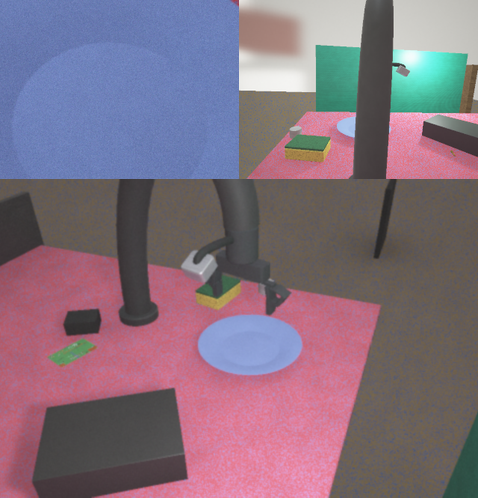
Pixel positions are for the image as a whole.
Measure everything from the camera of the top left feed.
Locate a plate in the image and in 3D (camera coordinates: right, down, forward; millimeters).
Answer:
[107,117], at (-8, 17, 245)

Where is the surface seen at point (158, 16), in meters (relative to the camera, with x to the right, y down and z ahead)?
(0.021, -0.038, 0.214)

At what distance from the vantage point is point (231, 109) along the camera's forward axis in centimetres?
23.7

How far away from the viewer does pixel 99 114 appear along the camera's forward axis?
0.24 metres

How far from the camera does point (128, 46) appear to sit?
0.749 feet

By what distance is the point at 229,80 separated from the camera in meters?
0.23

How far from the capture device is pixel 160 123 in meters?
0.25

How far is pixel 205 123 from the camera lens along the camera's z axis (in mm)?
247

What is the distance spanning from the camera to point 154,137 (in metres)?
0.25

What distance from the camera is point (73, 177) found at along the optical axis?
26.2 cm

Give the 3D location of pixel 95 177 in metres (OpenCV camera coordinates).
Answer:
(-0.016, 0.057, 0.262)
